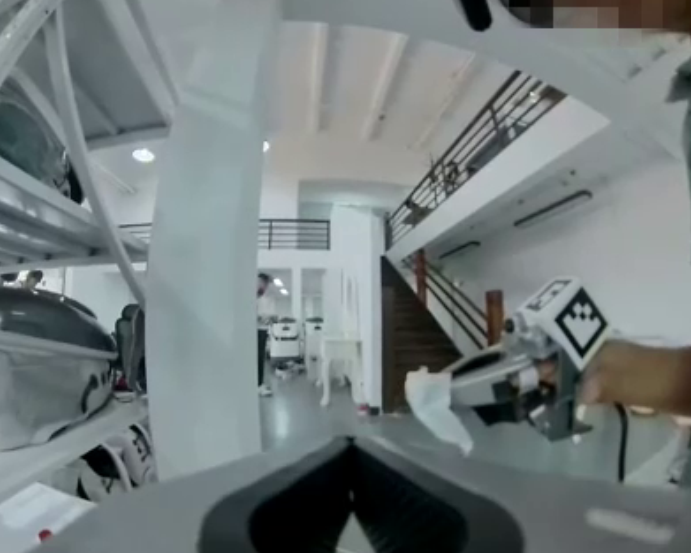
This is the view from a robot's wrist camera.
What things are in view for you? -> Pillar, shelves, staircase, railings, marker cube, hand-held device, a person
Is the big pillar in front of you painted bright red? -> No, the pillar is white.
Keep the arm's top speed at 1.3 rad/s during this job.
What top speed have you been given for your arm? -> 1.3 rad/s
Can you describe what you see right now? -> I see a bright white room with a pillar, a staircase and railed upper level, shelves on the left, and a hand holding a gripper-like device with a black-and-white marker on it.
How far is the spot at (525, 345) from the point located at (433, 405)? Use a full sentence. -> The direct distance between the spot at (525, 345) and the point located at (433, 405) works out to 0.11 m.
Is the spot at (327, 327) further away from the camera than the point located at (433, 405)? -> Yep
